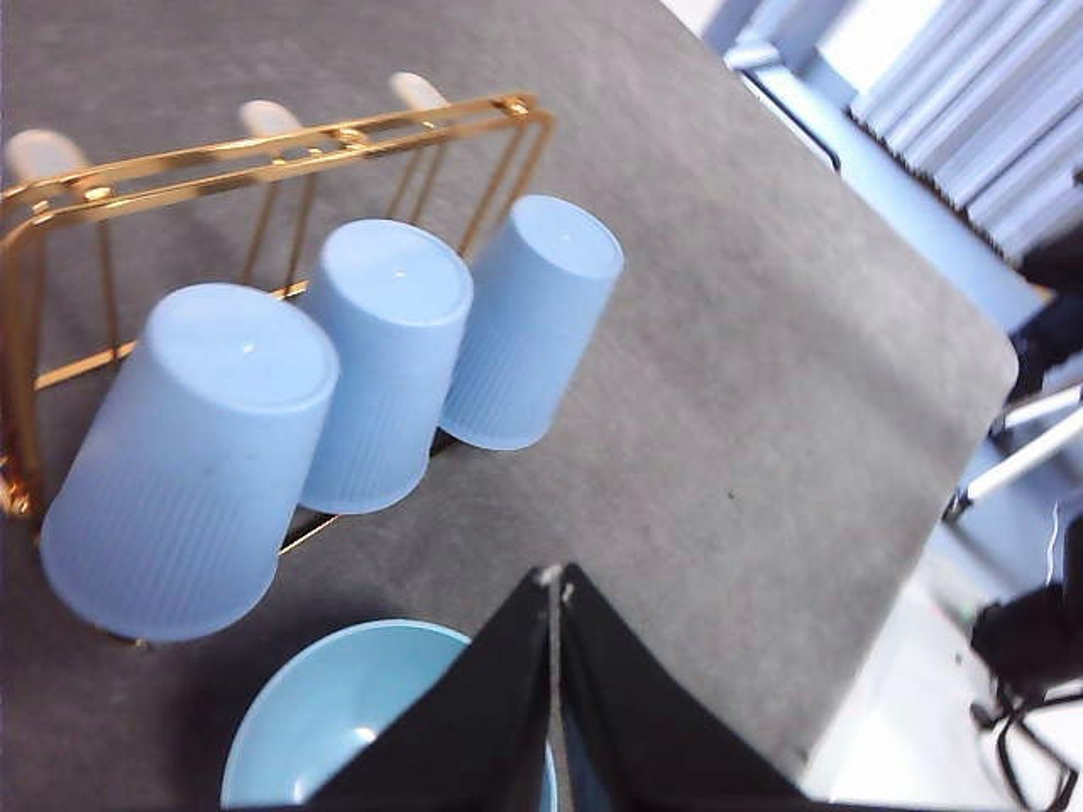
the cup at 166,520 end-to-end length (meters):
0.13
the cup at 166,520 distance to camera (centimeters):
24
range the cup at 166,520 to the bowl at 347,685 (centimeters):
11
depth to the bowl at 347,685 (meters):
0.31
